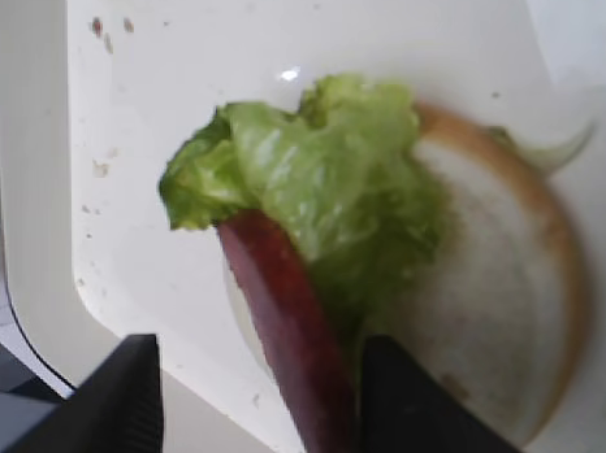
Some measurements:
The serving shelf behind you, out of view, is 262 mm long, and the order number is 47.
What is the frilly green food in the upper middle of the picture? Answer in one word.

Lettuce

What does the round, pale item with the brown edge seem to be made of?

Bread, it seems

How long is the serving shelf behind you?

The serving shelf behind you is 262 mm long.

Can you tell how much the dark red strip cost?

No, the photo can't show that

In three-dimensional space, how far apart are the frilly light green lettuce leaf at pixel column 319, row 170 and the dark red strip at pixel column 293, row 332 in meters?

About 0.03 metres.

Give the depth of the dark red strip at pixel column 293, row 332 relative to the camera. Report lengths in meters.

About 0.12 metres.

